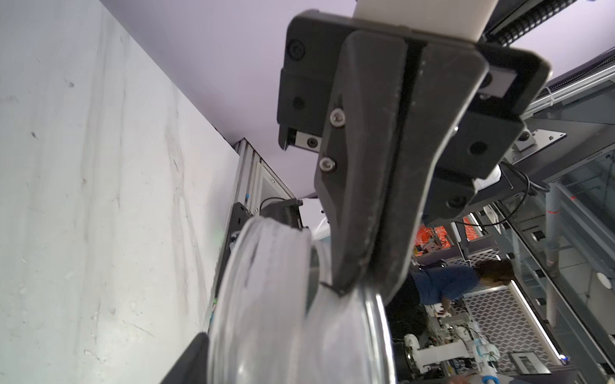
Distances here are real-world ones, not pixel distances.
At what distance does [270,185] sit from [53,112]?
0.487 m

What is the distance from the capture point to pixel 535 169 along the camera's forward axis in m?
0.614

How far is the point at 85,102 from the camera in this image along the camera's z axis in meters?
0.327

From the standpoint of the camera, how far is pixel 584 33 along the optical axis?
23.34 inches

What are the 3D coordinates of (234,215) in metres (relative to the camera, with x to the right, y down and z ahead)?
(-0.149, 0.045, 0.518)

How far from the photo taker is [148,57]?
0.482 m

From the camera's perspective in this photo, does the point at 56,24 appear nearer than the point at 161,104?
Yes

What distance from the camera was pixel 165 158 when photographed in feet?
1.369

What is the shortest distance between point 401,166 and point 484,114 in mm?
70

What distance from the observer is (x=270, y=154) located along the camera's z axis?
2.407ft

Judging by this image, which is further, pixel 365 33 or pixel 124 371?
pixel 124 371

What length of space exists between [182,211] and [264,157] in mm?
364

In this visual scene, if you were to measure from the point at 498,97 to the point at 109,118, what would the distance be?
436mm

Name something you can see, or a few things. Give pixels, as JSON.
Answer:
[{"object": "case", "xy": [277, 353]}]

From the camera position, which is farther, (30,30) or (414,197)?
(30,30)

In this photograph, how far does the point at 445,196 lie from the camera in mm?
132

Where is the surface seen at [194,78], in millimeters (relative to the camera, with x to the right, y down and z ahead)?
(-257, -239, 576)

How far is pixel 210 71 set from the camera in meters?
0.572
